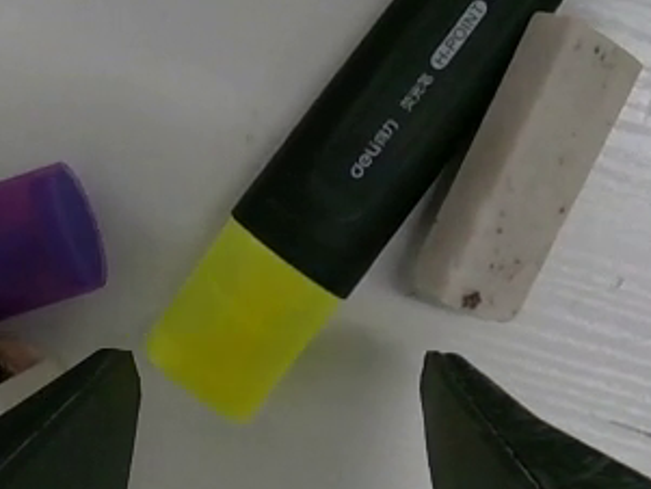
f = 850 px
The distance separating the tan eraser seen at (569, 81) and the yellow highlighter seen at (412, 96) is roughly 2.7 cm.
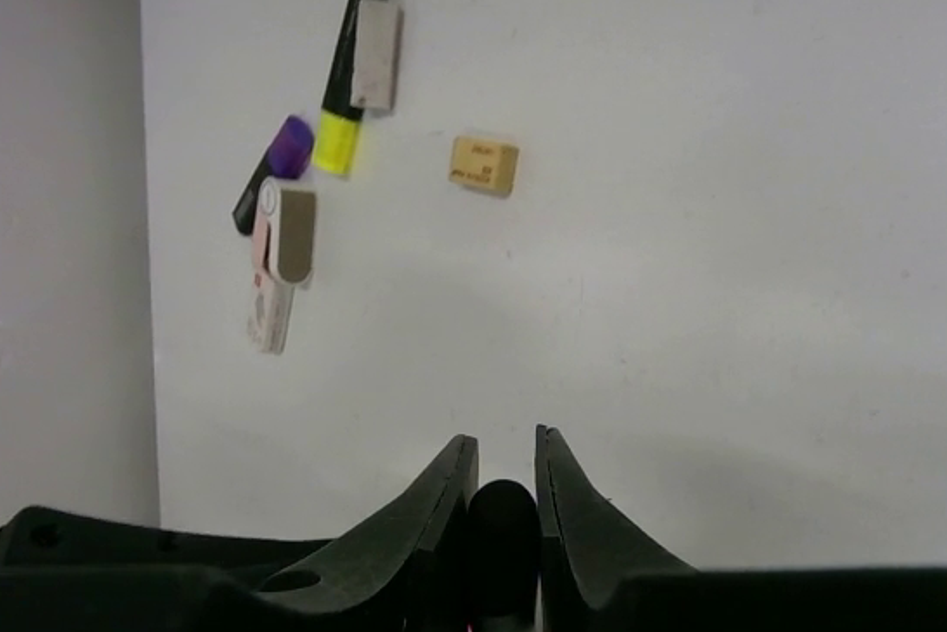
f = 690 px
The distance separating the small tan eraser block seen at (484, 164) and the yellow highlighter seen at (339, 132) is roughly 12.1 cm.
